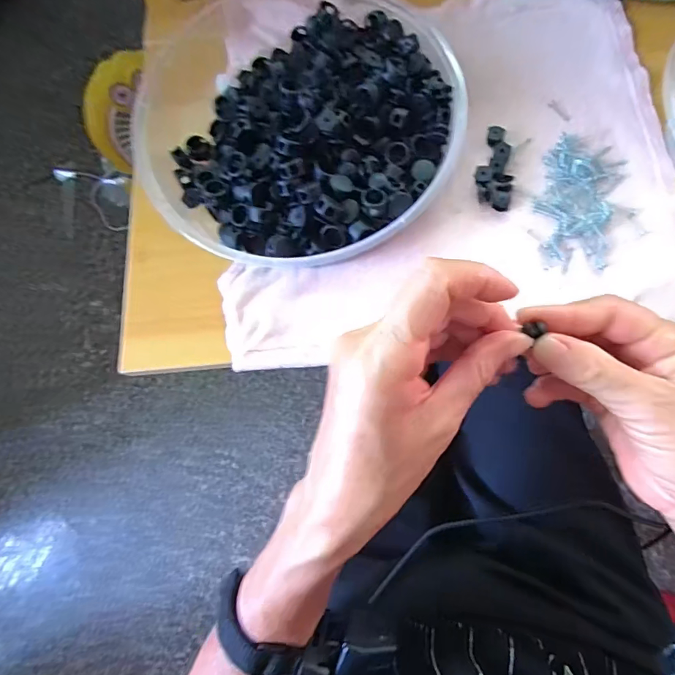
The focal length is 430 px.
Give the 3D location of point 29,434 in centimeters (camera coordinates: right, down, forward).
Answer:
(-59.9, 19.9, 92.3)

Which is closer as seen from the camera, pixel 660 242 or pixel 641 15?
pixel 660 242

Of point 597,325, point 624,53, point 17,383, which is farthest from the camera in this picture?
point 17,383

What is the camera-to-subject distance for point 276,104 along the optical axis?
0.335 m

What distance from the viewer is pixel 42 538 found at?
0.839 metres

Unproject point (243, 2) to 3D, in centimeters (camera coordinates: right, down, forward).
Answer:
(-7.3, -27.6, 39.2)

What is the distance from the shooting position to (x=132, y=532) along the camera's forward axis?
0.819 meters

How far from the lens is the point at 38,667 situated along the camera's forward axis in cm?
78.4

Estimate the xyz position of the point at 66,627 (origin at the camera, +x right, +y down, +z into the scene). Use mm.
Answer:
(-479, 528, 799)

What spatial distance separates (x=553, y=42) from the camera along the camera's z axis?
1.112ft

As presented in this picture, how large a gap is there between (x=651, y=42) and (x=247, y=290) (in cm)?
37.0

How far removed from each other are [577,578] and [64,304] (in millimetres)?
1065

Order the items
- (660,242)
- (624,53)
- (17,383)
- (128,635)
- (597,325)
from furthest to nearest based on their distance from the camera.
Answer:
(17,383), (128,635), (624,53), (660,242), (597,325)

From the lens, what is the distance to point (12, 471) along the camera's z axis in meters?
0.900

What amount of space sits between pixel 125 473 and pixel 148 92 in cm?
73.7

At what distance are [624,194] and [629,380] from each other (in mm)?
182

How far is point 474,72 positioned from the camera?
348 mm

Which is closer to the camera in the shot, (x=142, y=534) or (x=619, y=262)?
(x=619, y=262)

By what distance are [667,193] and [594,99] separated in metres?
0.093

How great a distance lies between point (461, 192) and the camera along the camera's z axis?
1.039 ft

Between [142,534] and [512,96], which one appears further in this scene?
[142,534]

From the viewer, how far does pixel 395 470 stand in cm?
17.2

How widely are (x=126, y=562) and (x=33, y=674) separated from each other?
23.7 cm
